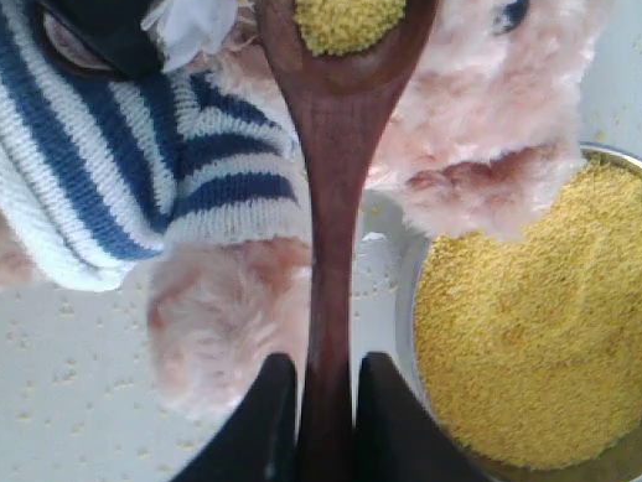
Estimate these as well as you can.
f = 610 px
Question: Nearer to camera: the spot at pixel 66,53, or the spot at pixel 512,290?
Answer: the spot at pixel 66,53

Question: How far into the scene is the spot at pixel 355,79, counting from the camera?
Answer: 10.4 cm

Question: what's the gap in depth from the spot at pixel 293,35 to the spot at pixel 588,161
Answer: 14.4 cm

Question: I want to know how far the spot at pixel 501,350 is from the camera.
Answer: 25.9 cm

Question: quick q: the spot at pixel 61,228 under 6.5 cm from the cam?
Answer: no

